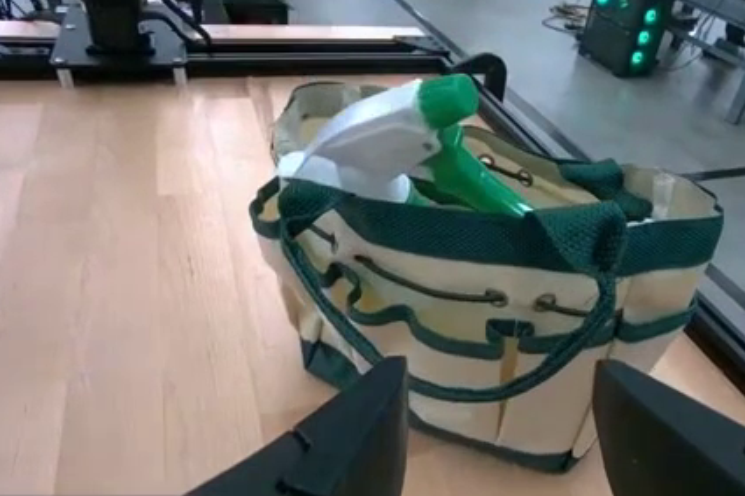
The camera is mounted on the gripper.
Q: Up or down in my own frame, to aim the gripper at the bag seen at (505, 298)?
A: down
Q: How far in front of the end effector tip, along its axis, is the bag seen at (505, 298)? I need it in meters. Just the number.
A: 0.131
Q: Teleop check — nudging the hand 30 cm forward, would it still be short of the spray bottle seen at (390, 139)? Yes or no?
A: No.
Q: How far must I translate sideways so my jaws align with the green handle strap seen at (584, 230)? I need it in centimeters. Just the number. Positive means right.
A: +3.8
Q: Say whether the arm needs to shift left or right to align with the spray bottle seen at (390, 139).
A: left
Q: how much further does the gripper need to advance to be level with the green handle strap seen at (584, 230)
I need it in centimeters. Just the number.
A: 12.0
